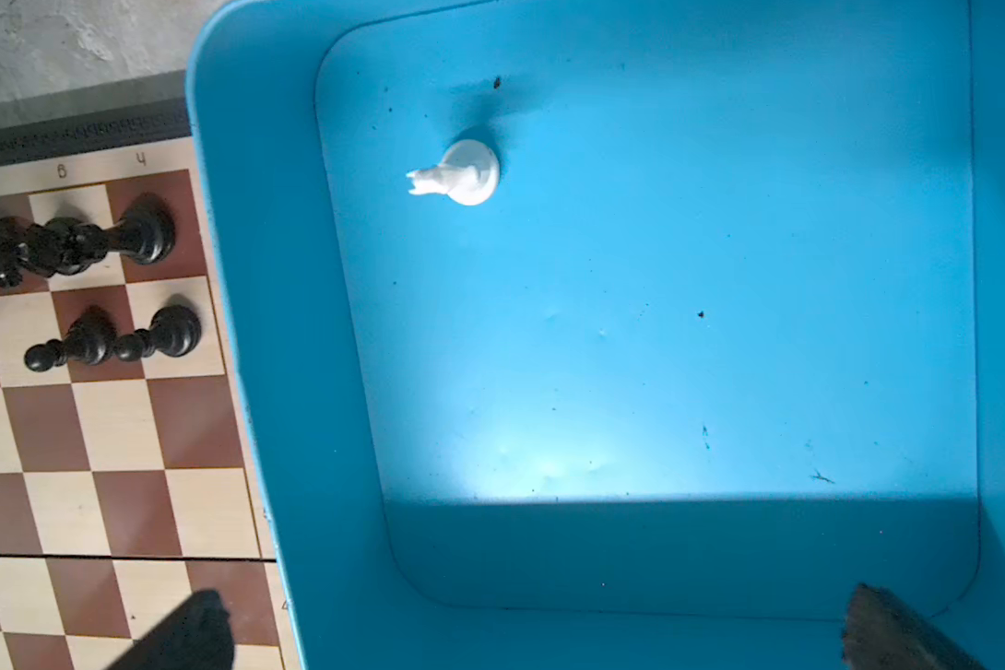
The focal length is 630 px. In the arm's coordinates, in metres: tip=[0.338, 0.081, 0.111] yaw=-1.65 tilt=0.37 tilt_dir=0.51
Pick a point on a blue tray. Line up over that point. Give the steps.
Blue tray: at (668, 394)
Spot straight below the gripper: (598, 388)
Offset right in the image ~ 0.021 m
Offset up in the image ~ 0.000 m
Image right, in the arm's axes = (cos(yaw), sin(yaw)) = (cos(-1.65), sin(-1.65)) = (-0.079, -0.997)
Image up, in the arm's axes = (-sin(yaw), cos(yaw)) = (0.997, -0.079)
Move = offset right * image right + offset up * image up = 0.021 * (-0.079, -0.997) + 0.000 * (0.997, -0.079) = (-0.002, -0.021) m
Target = tip + move = (0.338, 0.081) + (-0.002, -0.021) = (0.336, 0.060) m
Distance to move = sqrt((-0.002)**2 + (-0.021)**2) = 0.021 m
Lined up to begin with (within 0.02 m)? 0.021 >= 0.02, so no
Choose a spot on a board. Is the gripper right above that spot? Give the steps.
Board: at (41, 505)
Spot straight below the gripper: (598, 388)
Offset right in the image ~ -0.205 m
Offset up in the image ~ -0.051 m
Image right, in the arm's axes = (cos(yaw), sin(yaw)) = (cos(-1.65), sin(-1.65)) = (-0.079, -0.997)
Image up, in the arm's axes = (-sin(yaw), cos(yaw)) = (0.997, -0.079)
Move = offset right * image right + offset up * image up = -0.205 * (-0.079, -0.997) + (-0.051) * (0.997, -0.079) = (-0.035, 0.208) m
Target = tip + move = (0.338, 0.081) + (-0.035, 0.208) = (0.303, 0.289) m
Distance to move = sqrt((-0.035)**2 + 0.208**2) = 0.211 m
Lined up (within 0.02 m)? 0.211 >= 0.02, so no
